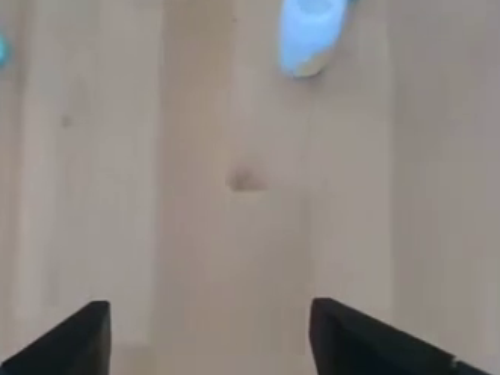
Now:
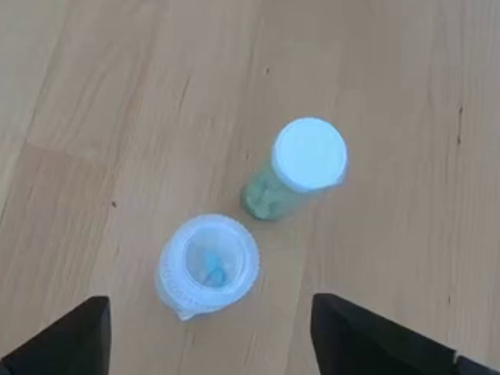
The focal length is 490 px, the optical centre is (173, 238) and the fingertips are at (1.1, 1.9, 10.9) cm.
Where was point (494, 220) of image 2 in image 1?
out of view
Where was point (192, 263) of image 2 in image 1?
[304, 4]
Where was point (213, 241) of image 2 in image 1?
out of view
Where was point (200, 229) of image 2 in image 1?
out of view
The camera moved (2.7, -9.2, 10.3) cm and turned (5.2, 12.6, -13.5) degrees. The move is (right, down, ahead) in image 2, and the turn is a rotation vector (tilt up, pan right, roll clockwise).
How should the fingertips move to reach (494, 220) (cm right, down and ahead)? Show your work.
Same point in image 1: out of view, so can't triangulate
Depth by eye ≈ 23.8 cm
Right of the camera ≈ 15.8 cm
Down from the camera ≈ -0.9 cm
From the fingertips = (right, down, depth) − fingertips = (15.8, -0.9, 23.8) − (1.1, 1.9, 10.9) = (14.7, -2.8, 12.9) cm
Between the fingers? no
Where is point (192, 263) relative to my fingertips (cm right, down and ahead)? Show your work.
Same point in image 1: (304, 4)
Lens distortion: small
With the camera's turn undone = (304, 4) rotated by (-5.2, -12.6, 13.5) degrees = (233, 86)
Shift in y = 86 − 263 = -177 px
Pixels from centre = 86 − 238 = -152 px
Depth = (focal length × move down − pixels from centre × move ahead) / shift = (490 × (-9.2) − (-152) × 10.3) / (-177) = (-4508 − (-1565.6)) / (-177) = -2942.4 / (-177) = 16.6 cm
Right of the camera = (x − centre x) × depth / focal length = (192 − 173) × 16.6 / 490 = 0.6 cm
Down from the camera = (y − centre y) × depth / focal length = (263 − 238) × 16.6 / 490 = 0.8 cm
From the fingertips = (right, down, depth) − fingertips = (0.6, 0.8, 16.6) − (1.1, 1.9, 10.9) = (-0.5, -1.1, 5.7) cm
Between the fingers? no
